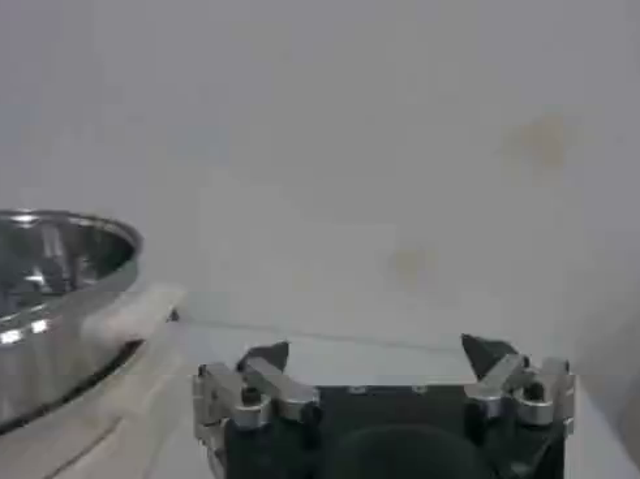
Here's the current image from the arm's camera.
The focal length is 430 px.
Measured from the camera, the farther of the spot at x=365, y=345 and the spot at x=103, y=328 is the spot at x=365, y=345.
Measured from the camera, the farther of the spot at x=214, y=315 and the spot at x=415, y=55 is the spot at x=214, y=315.
A straight line from the spot at x=495, y=207 to the spot at x=214, y=315 would be 46.1 cm long.
The spot at x=31, y=128 is at a depth of 64.0 cm.
Along the camera's viewing axis, the spot at x=495, y=207 is 56.7 cm out.
The spot at x=249, y=21 sits 56.0 cm from the camera.
